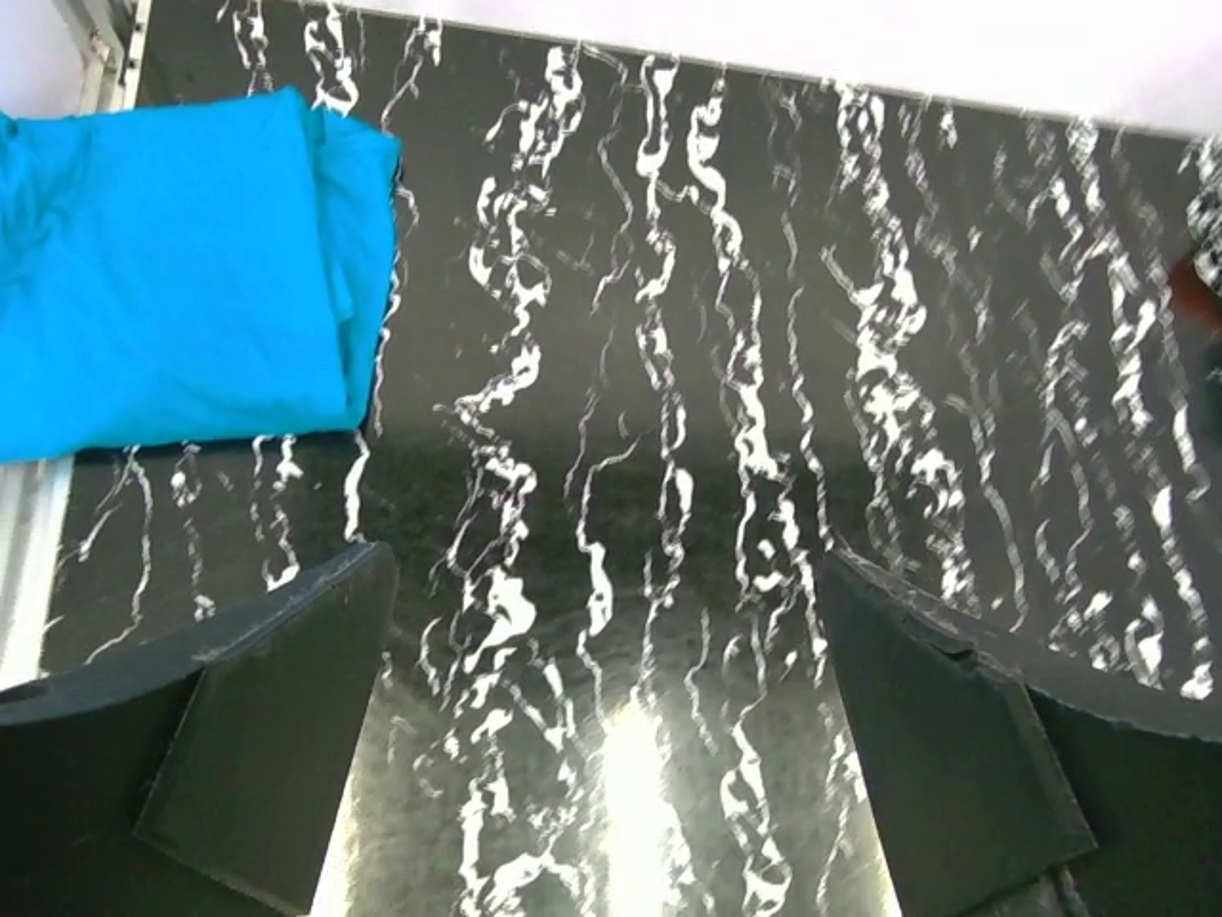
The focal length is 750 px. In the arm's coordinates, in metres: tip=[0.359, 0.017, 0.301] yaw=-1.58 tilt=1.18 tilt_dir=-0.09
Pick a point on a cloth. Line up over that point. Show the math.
Cloth: at (197, 253)
Going straight down, the gripper lands at: (501, 649)
Offset right in the picture ~ -0.181 m
Offset up in the picture ~ 0.203 m
Picture right, in the arm's axes = (cos(yaw), sin(yaw)) = (cos(-1.58), sin(-1.58)) = (-0.009, -1.000)
Picture up, in the arm's axes = (-sin(yaw), cos(yaw)) = (1.000, -0.009)
Move = offset right * picture right + offset up * picture up = -0.181 * (-0.009, -1.000) + 0.203 * (1.000, -0.009) = (0.205, 0.179) m
Goal = tip + move = (0.359, 0.017) + (0.205, 0.179) = (0.564, 0.196) m
Distance to move = sqrt(0.205**2 + 0.179**2) = 0.272 m
Already lined up (within 0.02 m)? 0.272 >= 0.02, so no
